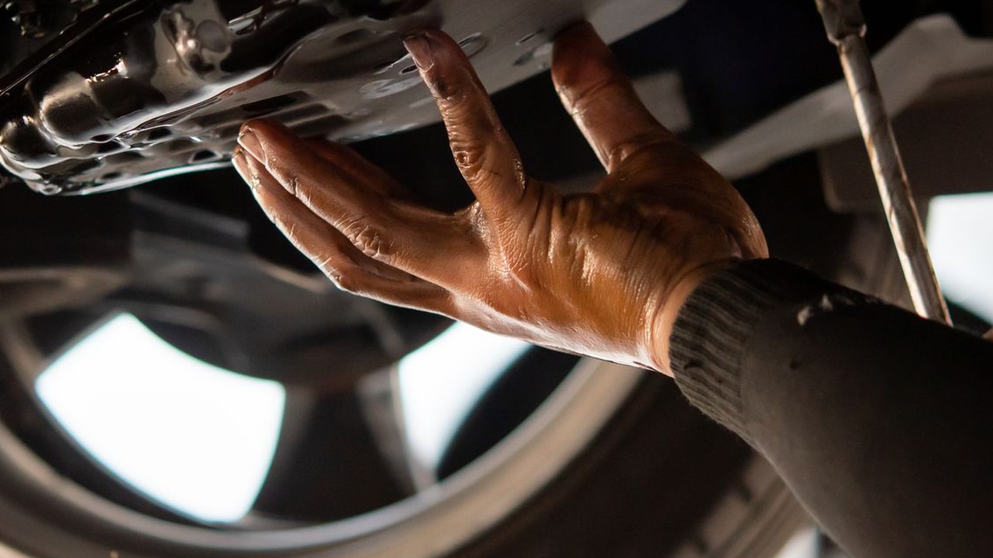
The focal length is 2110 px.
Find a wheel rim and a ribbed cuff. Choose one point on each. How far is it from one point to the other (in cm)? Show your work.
Wheel rim: at (164, 545), depth ≈ 125.4 cm
Ribbed cuff: at (732, 328), depth ≈ 71.4 cm
Gap in the image plane ≈ 30.6 cm
Depth gap = 125.4 - 71.4 = 54.0 cm
Straight-line distance = √(gap in the image plane² + depth gap²) = √(30.6² + 54.0²) = 62.1 cm
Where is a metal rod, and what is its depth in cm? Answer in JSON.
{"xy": [863, 87], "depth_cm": 84.3}
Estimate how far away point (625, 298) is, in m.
0.775
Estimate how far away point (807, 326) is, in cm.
68.8
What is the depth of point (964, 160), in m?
1.047
